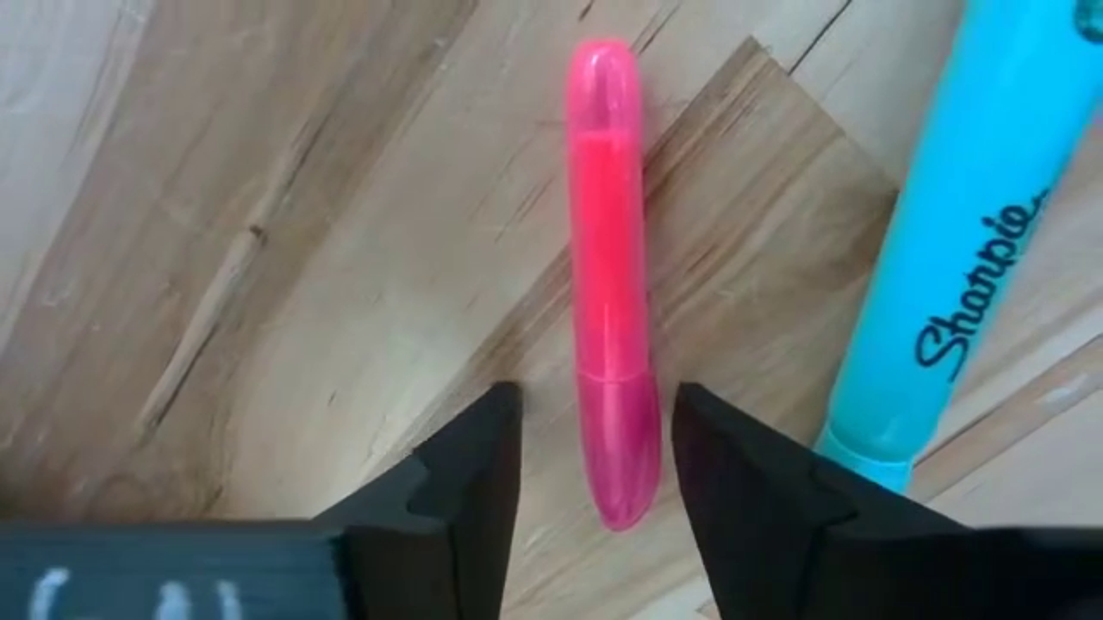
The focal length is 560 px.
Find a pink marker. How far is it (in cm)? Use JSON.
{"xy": [607, 276], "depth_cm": 8.5}
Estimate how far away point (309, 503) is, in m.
0.118
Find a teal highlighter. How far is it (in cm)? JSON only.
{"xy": [947, 259], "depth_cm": 6.8}
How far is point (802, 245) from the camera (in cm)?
9.1
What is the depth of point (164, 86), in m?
0.079
